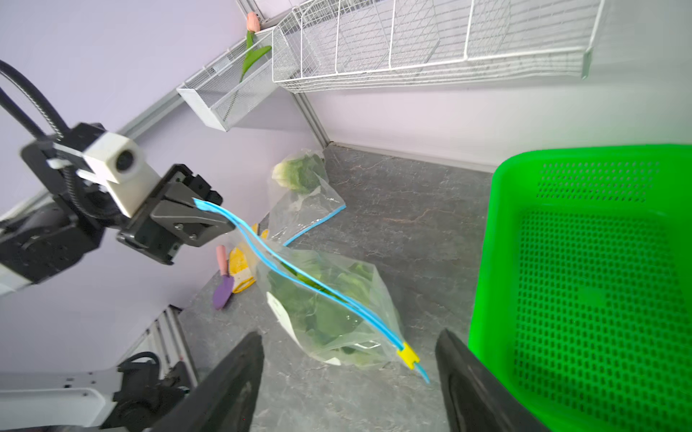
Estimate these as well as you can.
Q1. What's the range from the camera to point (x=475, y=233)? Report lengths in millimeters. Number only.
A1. 473

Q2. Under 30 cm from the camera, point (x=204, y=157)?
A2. No

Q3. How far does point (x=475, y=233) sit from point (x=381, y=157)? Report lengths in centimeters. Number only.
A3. 35.6

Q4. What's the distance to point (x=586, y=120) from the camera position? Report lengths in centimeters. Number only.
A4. 38.6

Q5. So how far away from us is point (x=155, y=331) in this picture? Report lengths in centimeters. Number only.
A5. 67.9

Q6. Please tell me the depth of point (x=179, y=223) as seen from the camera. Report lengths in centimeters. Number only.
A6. 23.4

